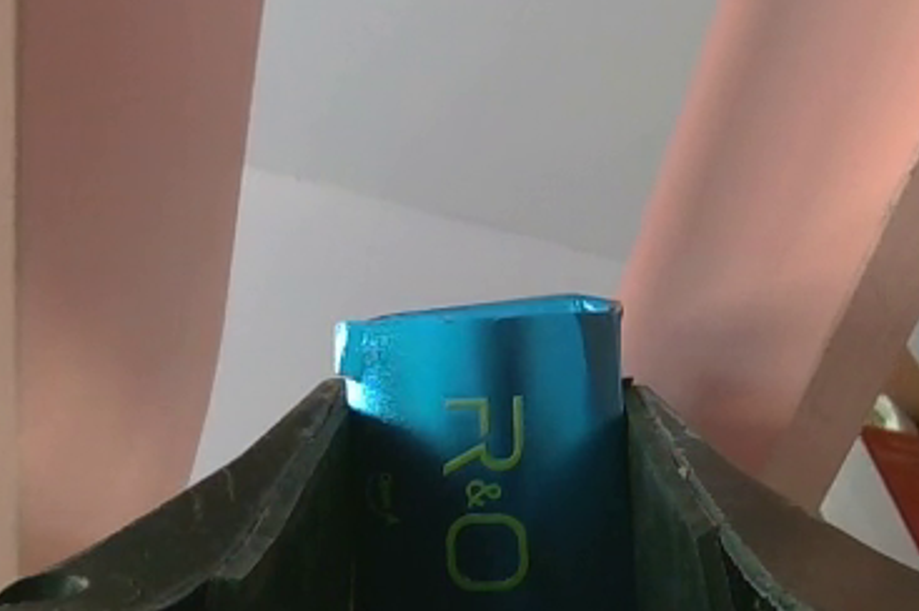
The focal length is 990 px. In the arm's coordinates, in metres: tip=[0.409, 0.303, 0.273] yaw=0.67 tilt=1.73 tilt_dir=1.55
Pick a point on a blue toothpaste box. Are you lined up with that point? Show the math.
Blue toothpaste box: at (482, 499)
Spot straight below the gripper: (889, 506)
Gap right in the picture ≈ -0.004 m
Gap up in the picture ≈ -0.025 m
Picture right, in the arm's axes = (cos(yaw), sin(yaw)) = (cos(0.67), sin(0.67)) = (0.784, 0.621)
Picture up, in the arm's axes = (-sin(yaw), cos(yaw)) = (-0.621, 0.784)
Move = gap right * picture right + gap up * picture up = -0.004 * (0.784, 0.621) + (-0.025) * (-0.621, 0.784) = (0.012, -0.022) m
Target = tip + move = (0.409, 0.303) + (0.012, -0.022) = (0.421, 0.281) m
Length of the move = sqrt(0.012^2 + (-0.022)^2) = 0.025 m
Lined up (within 0.02 m)? 0.025 >= 0.02, so no
